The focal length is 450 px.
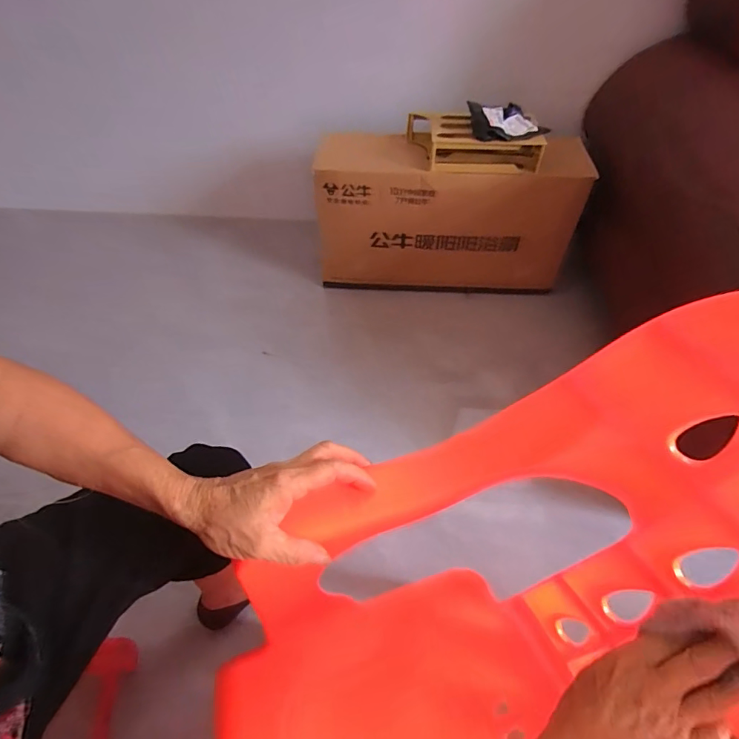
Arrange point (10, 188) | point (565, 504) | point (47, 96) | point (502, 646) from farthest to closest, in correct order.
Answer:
point (10, 188), point (47, 96), point (565, 504), point (502, 646)

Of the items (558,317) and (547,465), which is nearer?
(547,465)

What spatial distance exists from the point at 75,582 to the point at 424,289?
101.1 cm

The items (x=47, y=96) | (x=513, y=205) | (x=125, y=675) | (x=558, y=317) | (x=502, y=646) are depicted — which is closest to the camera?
(x=502, y=646)

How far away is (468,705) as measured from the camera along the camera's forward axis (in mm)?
464

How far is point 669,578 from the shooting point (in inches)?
13.98

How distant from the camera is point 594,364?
0.363m

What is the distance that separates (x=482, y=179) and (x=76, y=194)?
137.8cm

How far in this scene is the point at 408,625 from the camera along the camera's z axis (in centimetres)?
48.7

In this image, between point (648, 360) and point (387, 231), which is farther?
point (387, 231)

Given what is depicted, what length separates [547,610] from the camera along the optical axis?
45.9cm

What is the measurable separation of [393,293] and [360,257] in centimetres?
14.7

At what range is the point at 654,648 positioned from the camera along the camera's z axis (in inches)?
13.16

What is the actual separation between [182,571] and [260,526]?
10.25 inches

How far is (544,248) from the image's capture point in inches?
44.34

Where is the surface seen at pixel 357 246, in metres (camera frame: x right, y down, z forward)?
(-0.032, -0.317, 1.157)

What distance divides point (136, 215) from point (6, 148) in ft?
1.426

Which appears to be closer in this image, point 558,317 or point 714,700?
point 714,700

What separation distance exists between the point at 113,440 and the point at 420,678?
39.0cm

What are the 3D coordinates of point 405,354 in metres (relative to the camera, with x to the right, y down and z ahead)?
(0.093, -0.039, 1.162)

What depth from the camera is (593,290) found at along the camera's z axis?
1153 millimetres

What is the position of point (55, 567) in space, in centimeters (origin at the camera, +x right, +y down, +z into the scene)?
(-31.8, 20.0, 45.2)

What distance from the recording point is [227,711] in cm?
42.4
